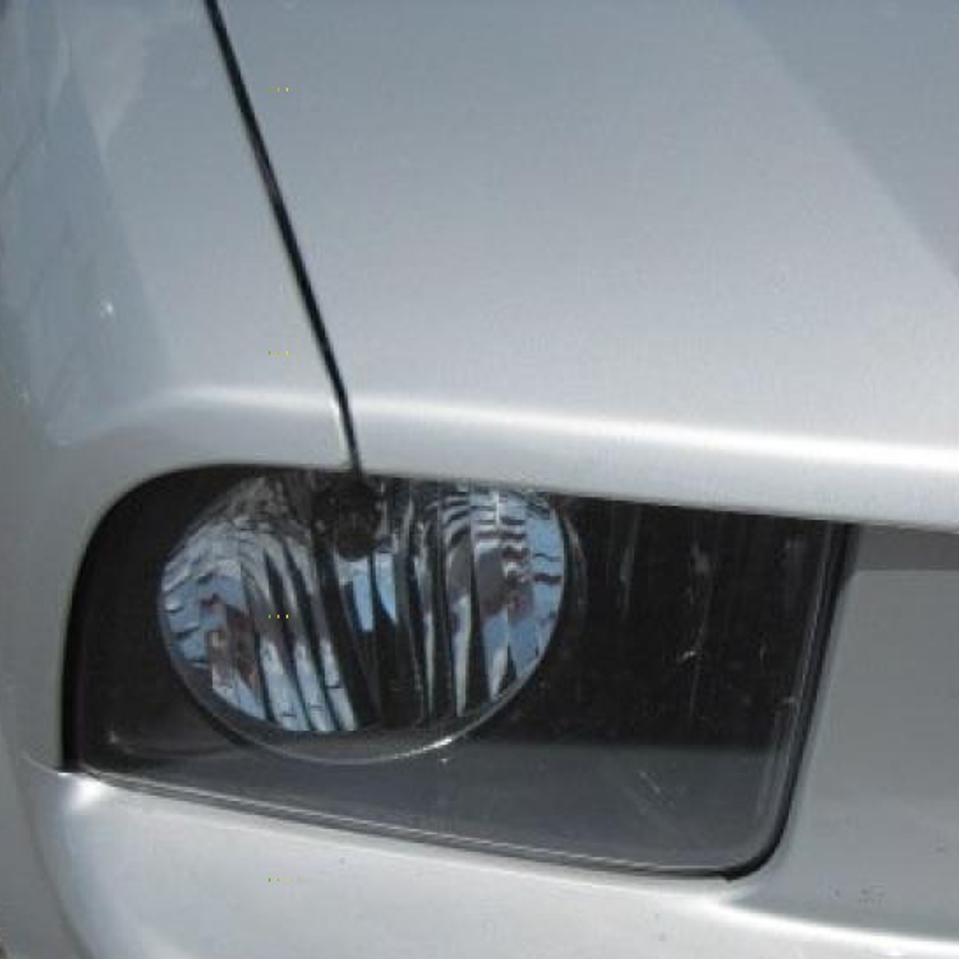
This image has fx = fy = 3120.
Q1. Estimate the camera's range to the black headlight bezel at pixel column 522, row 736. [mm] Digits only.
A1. 1159

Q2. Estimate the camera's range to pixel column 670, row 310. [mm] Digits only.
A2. 1086

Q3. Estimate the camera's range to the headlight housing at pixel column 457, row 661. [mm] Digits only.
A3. 1149

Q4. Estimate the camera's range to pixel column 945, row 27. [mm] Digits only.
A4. 1213

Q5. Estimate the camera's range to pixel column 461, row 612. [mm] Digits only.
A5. 1138

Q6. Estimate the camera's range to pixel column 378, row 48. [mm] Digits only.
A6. 1209

